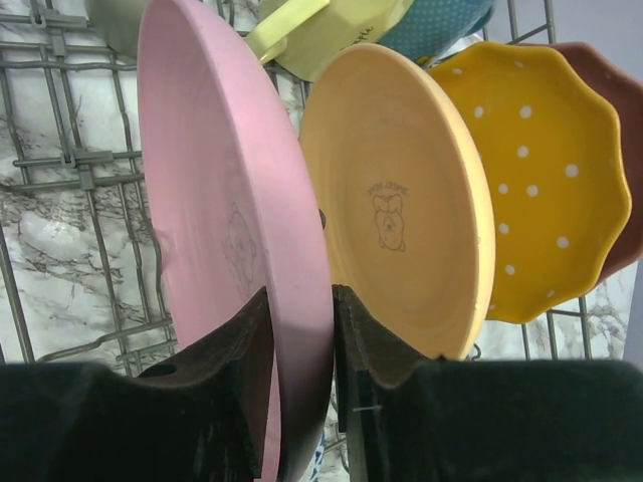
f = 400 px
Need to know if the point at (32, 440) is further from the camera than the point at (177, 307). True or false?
false

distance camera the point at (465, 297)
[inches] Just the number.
6.5

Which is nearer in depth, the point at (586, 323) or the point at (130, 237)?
point at (130, 237)

